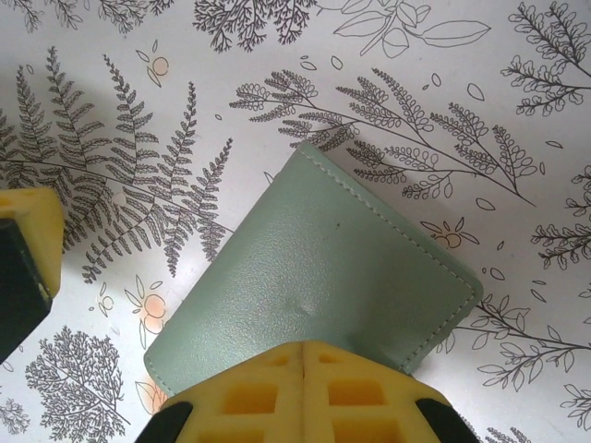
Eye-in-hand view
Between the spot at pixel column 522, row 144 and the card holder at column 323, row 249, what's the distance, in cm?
7.4

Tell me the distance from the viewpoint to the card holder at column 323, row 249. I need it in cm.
9.9

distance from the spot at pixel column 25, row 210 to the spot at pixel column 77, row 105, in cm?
6.9

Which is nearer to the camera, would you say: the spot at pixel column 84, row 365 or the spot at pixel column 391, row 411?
spot at pixel column 391, row 411

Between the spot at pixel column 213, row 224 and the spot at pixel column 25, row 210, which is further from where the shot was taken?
spot at pixel column 213, row 224

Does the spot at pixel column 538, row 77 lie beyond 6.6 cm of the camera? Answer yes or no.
Yes.

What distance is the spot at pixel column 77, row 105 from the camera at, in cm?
15.7

